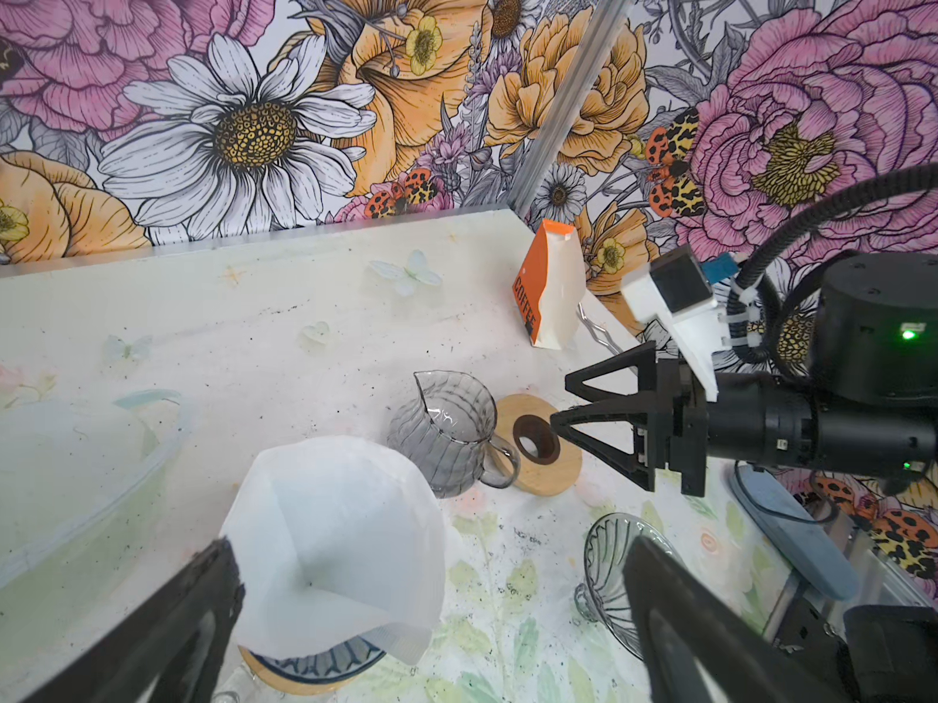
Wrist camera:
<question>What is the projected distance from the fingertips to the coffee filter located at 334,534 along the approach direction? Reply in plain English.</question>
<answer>0.102 m forward.</answer>
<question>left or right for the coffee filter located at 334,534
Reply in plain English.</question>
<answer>I'd say left.</answer>
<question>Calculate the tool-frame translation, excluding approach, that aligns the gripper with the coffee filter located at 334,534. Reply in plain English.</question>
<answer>Move the gripper 0.057 m left and 0.117 m down.</answer>
